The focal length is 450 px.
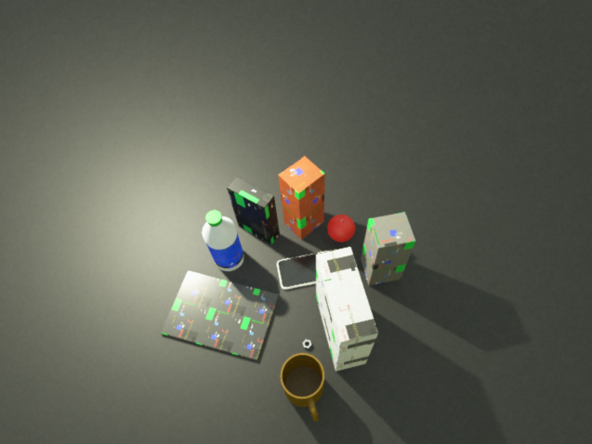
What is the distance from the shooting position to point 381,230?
0.858m

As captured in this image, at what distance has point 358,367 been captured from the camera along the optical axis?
0.913 m

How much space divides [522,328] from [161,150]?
98.2 cm

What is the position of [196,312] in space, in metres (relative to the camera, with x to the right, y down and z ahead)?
(-0.214, 0.196, 0.977)

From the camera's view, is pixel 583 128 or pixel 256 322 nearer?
pixel 256 322

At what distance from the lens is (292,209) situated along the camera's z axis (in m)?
0.983

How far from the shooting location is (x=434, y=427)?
85.0 cm

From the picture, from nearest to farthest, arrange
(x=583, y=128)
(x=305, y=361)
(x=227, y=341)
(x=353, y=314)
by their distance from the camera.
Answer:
(x=353, y=314), (x=305, y=361), (x=227, y=341), (x=583, y=128)

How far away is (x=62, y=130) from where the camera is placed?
1.268 m

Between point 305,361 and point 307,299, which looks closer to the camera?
point 305,361

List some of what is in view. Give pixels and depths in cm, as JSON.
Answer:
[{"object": "bottle", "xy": [223, 241], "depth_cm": 92.0}, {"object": "box", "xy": [254, 210], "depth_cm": 96.0}, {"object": "book", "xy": [221, 315], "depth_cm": 97.1}]

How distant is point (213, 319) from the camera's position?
38.11 inches

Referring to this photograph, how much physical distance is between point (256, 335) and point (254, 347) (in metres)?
0.025

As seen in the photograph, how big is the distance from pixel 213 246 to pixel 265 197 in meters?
0.147

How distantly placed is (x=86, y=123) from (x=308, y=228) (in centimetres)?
71.7

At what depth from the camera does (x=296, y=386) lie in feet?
2.938

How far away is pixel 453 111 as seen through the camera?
1.254 m

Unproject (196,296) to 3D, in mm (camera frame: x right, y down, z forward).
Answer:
(-218, 165, 995)
